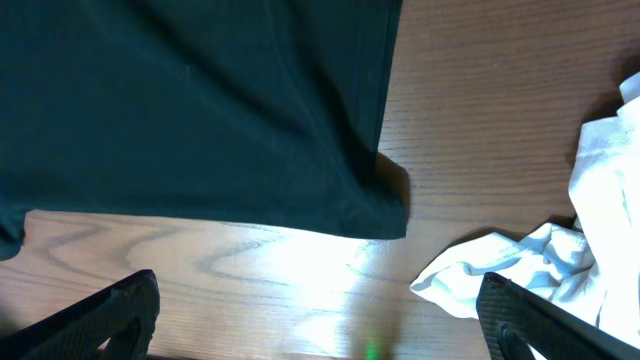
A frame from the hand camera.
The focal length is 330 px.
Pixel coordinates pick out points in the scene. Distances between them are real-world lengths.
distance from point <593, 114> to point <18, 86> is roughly 16.5 inches
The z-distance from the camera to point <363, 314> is 12.3 inches.
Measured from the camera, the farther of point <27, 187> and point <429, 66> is point <27, 187>.
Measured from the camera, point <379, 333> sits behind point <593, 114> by 4.8 inches.
